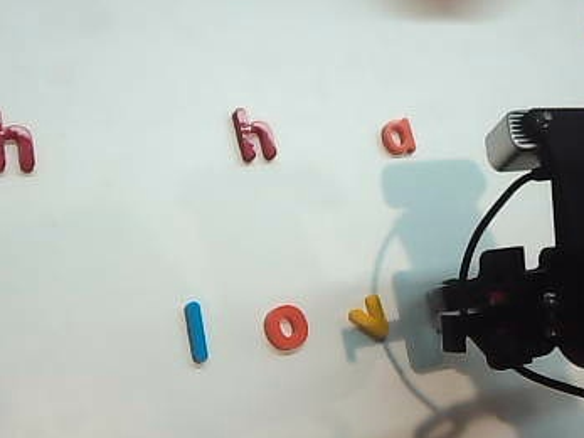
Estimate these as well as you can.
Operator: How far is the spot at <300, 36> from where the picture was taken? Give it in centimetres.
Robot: Roughly 48.7 cm.
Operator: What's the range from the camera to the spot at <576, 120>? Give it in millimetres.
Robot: The depth is 377 mm.
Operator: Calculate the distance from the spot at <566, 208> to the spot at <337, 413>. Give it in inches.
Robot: About 6.4 in, straight-line.
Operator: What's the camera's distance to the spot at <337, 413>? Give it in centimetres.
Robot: Somewhere near 41.4 cm.
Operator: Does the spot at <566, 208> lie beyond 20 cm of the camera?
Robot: Yes.
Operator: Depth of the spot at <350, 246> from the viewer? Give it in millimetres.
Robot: 453 mm.
